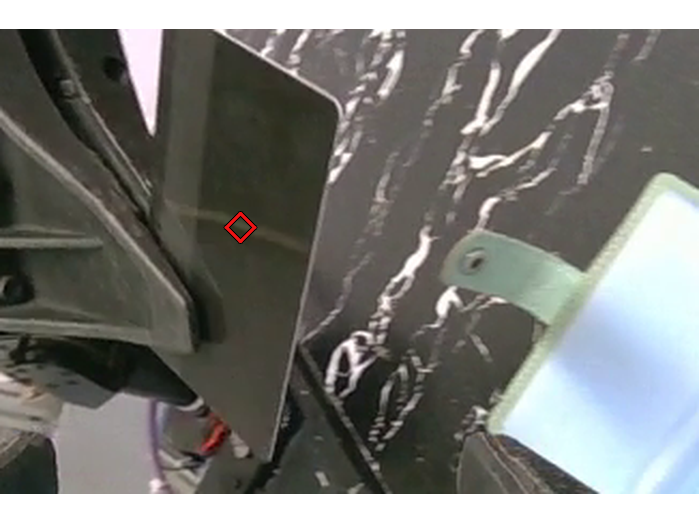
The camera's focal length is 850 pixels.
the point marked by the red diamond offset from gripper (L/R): 0.3 cm left
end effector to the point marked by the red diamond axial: 4.5 cm
